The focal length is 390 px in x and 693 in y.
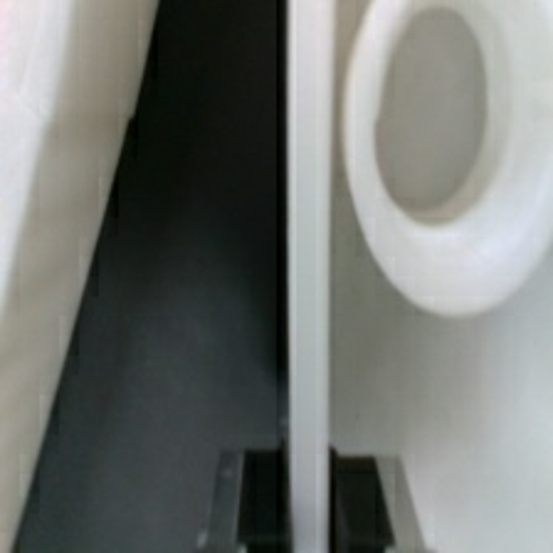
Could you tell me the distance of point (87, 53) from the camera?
0.077 metres

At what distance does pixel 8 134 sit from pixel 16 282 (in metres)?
0.017

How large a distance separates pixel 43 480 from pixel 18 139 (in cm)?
7.2

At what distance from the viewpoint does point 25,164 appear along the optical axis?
0.072 metres

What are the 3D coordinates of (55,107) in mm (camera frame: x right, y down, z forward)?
(-42, -17, 73)

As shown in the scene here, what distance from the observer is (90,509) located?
0.118m

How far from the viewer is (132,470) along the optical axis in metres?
0.115

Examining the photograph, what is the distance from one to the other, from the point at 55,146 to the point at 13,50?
0.038 feet

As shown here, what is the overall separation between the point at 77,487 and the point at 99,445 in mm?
11

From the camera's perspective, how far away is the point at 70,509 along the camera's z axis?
0.119 metres

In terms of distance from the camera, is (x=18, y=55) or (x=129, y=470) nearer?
(x=18, y=55)

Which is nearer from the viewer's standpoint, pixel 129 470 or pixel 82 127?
pixel 82 127

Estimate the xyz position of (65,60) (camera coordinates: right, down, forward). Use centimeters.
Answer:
(-3.9, -2.2, 7.2)

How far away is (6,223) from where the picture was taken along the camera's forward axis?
0.073m

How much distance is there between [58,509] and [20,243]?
6.4 cm

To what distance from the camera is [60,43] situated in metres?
0.070

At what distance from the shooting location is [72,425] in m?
0.115

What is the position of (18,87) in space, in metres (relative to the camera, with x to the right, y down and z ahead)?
(-0.047, -0.019, 0.070)

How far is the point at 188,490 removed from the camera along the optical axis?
0.113m

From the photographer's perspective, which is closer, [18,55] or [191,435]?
[18,55]
